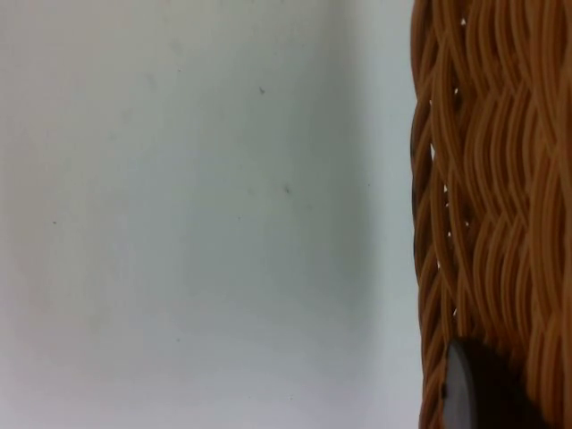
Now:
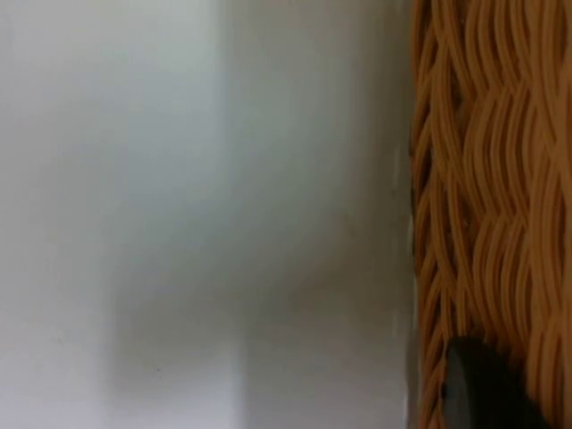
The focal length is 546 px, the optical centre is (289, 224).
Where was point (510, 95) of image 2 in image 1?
moved
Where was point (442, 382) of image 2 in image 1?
on the gripper
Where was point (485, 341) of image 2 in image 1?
on the gripper
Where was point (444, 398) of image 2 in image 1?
on the gripper
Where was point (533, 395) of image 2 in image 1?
on the gripper
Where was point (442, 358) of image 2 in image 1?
on the gripper
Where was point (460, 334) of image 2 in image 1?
on the gripper
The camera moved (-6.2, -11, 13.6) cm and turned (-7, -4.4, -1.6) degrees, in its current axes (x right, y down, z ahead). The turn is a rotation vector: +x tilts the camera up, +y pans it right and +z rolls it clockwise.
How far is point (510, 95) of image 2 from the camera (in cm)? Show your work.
Same point in image 1: it moved, so can't triangulate
Depth by eye ≈ 10.0 cm
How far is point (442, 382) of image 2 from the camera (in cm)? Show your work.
Same point in image 1: it moves with the camera, so can't triangulate
Depth by eye ≈ 11.6 cm
